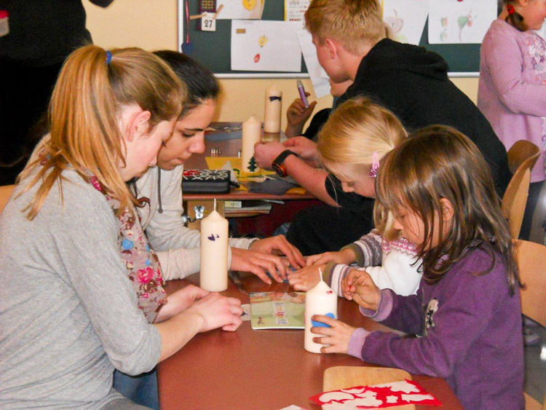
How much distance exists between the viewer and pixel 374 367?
1.19 metres

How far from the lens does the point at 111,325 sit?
3.66 ft

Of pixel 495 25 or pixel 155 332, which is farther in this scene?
pixel 495 25

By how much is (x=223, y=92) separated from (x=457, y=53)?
2873 millimetres

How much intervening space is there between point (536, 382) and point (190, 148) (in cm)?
168

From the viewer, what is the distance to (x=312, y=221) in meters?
2.42

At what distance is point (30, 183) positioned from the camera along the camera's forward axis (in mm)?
1150

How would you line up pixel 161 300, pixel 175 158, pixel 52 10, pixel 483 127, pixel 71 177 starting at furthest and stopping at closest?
1. pixel 52 10
2. pixel 483 127
3. pixel 175 158
4. pixel 161 300
5. pixel 71 177

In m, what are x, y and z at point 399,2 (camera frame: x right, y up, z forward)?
(0.81, 1.29, 4.18)

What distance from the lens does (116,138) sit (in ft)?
3.96

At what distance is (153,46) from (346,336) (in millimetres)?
3137

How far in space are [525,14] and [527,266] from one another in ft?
5.77

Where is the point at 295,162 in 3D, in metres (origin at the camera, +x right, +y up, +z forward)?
(0.08, 0.15, 2.35)

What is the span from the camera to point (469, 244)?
1310 millimetres

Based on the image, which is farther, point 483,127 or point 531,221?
point 531,221

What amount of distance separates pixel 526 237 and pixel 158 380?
242 centimetres

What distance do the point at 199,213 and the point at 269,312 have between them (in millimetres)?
954

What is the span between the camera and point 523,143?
2615 mm

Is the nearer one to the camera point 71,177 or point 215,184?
point 71,177

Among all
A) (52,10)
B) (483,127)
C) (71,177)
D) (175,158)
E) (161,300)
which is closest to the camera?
(71,177)

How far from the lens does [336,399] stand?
1.05 m

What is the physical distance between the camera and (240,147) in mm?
3080

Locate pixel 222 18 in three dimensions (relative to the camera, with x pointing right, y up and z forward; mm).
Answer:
(-310, 1140, 3998)
